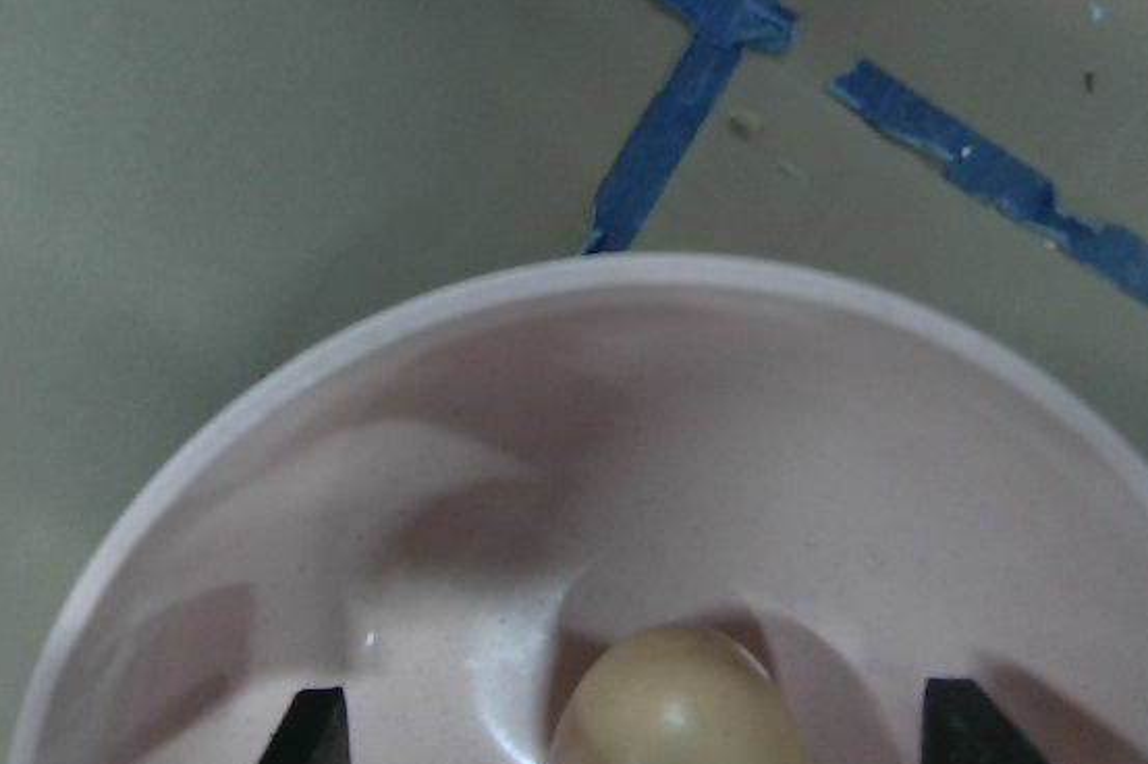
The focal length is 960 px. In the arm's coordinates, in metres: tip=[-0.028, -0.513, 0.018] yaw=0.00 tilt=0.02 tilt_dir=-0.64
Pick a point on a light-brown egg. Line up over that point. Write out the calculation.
Light-brown egg: at (673, 748)
Going straight down, the gripper lands at: (628, 711)
Error right in the image ~ 0.006 m
Error up in the image ~ 0.001 m
Image right, in the arm's axes = (cos(yaw), sin(yaw)) = (cos(0.00), sin(0.00)) = (1.000, 0.000)
Image up, in the arm's axes = (-sin(yaw), cos(yaw)) = (0.000, 1.000)
Move = error right * image right + error up * image up = 0.006 * (1.000, 0.000) + 0.001 * (0.000, 1.000) = (0.006, 0.001) m
Target = tip + move = (-0.028, -0.513) + (0.006, 0.001) = (-0.022, -0.512) m
Length of the move = sqrt(0.006**2 + 0.001**2) = 0.006 m
Lined up to begin with (within 0.02 m)? 0.006 < 0.02, so yes
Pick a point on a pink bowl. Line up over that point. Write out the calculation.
Pink bowl: at (509, 405)
Going straight down, the gripper lands at: (628, 711)
Error right in the image ~ -0.019 m
Error up in the image ~ 0.053 m
Image right, in the arm's axes = (cos(yaw), sin(yaw)) = (cos(0.00), sin(0.00)) = (1.000, 0.000)
Image up, in the arm's axes = (-sin(yaw), cos(yaw)) = (0.000, 1.000)
Move = error right * image right + error up * image up = -0.019 * (1.000, 0.000) + 0.053 * (0.000, 1.000) = (-0.019, 0.053) m
Target = tip + move = (-0.028, -0.513) + (-0.019, 0.053) = (-0.047, -0.460) m
Length of the move = sqrt((-0.019)**2 + 0.053**2) = 0.056 m
Lined up to begin with (within 0.02 m)? 0.056 >= 0.02, so no
